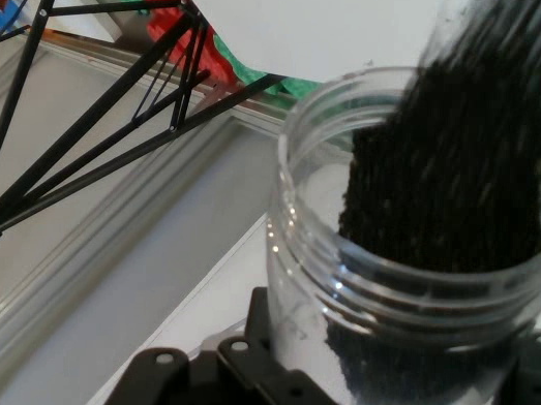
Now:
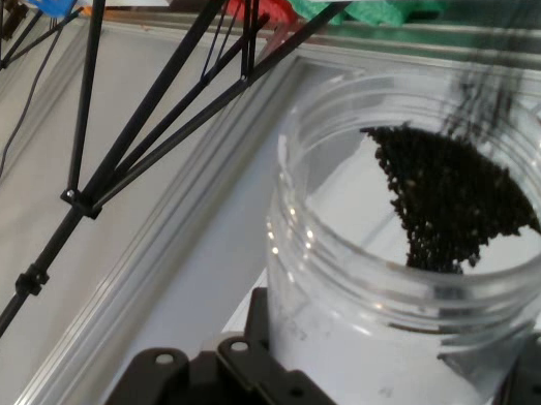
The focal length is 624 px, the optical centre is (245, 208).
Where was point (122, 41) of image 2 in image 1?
[63, 66]
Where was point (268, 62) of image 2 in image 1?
[202, 116]
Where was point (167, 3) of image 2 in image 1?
[112, 40]
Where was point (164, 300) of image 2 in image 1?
[53, 339]
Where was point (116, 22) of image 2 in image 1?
[62, 46]
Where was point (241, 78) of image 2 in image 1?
[170, 128]
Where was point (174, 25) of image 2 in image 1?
[117, 61]
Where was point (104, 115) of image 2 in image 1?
[30, 136]
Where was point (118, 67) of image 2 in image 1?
[54, 91]
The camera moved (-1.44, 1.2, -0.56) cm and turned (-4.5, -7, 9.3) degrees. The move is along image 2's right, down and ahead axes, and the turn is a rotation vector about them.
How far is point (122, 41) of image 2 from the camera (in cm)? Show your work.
Match in image 1: (63, 66)
Lens distortion: small
With the camera's turn undone = (63, 66) rotated by (4.5, 7, -9.3) degrees = (116, 44)
Shift in x = 116 - 122 = -6 px, too small to triangulate
Depth ≈ 224.6 cm
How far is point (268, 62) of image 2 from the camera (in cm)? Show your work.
Match in image 1: (202, 116)
Lens distortion: small
With the camera's turn undone = (202, 116) rotated by (4.5, 7, -9.3) degrees = (259, 68)
Shift in x = 259 - 268 = -9 px, too small to triangulate
Depth ≈ 83.0 cm
